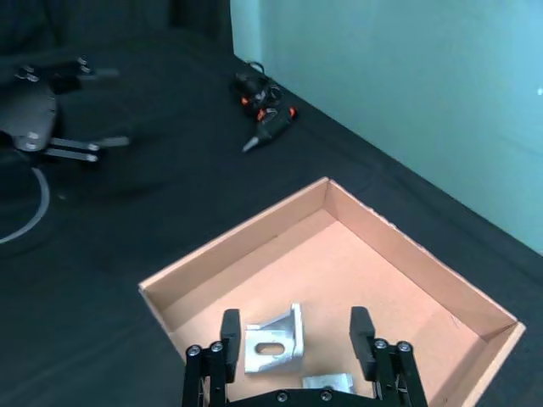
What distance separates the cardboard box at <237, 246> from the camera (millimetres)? about 297mm
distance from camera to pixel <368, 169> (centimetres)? about 41.2cm
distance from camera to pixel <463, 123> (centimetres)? about 60.8cm
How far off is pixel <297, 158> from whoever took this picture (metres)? about 0.419m
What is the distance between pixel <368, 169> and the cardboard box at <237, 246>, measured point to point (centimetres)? about 20.5cm
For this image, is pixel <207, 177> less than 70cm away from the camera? yes
